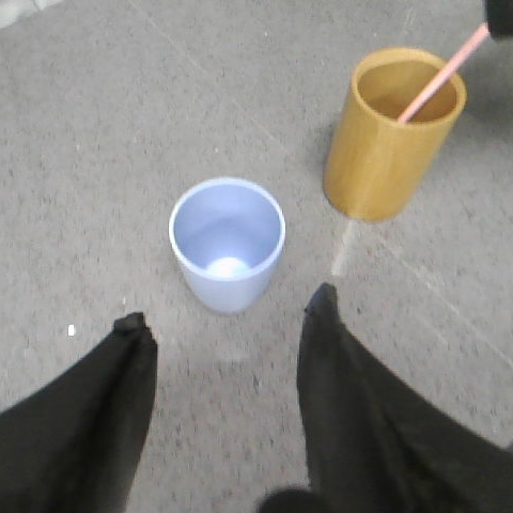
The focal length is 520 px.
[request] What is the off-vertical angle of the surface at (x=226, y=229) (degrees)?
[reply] 2°.
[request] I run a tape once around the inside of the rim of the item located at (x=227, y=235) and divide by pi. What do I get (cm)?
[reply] 7cm.
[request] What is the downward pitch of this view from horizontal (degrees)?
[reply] 64°.
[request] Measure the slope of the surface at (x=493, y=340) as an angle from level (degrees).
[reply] 0°.
